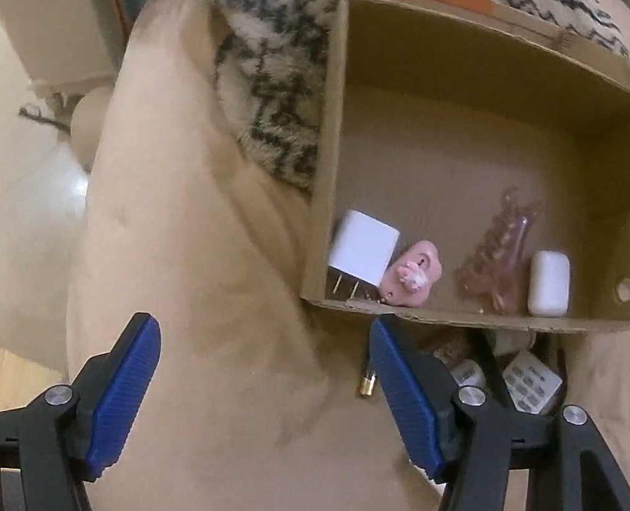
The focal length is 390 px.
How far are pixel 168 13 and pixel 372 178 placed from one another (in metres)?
0.348

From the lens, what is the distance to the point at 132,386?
8.7 centimetres

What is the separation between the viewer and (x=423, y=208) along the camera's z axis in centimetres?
29.3

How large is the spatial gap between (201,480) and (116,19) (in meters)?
0.532

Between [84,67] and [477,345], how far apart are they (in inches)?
33.55

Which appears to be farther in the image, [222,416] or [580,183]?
[580,183]

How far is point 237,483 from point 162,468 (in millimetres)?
49

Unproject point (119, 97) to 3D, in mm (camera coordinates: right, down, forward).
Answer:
(-200, -162, 336)

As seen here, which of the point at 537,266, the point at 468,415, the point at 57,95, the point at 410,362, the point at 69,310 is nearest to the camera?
the point at 468,415

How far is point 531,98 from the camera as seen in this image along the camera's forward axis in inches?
10.63

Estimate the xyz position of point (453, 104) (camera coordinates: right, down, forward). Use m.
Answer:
(0.126, -0.128, 0.306)

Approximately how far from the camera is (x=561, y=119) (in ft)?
0.949

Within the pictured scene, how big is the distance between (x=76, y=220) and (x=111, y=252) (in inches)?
25.22

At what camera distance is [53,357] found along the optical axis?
25.52 inches

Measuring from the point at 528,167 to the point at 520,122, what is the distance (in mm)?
44

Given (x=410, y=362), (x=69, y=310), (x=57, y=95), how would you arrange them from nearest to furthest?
1. (x=410, y=362)
2. (x=69, y=310)
3. (x=57, y=95)

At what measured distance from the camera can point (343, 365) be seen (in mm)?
253

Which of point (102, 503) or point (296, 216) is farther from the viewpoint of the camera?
point (296, 216)

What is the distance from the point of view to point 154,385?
0.230m

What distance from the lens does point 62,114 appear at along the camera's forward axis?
2.760ft

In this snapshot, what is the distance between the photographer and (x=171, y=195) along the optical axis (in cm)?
28.6

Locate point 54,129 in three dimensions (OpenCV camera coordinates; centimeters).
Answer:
(-71.2, -33.7, 84.4)

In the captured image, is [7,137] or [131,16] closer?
[131,16]
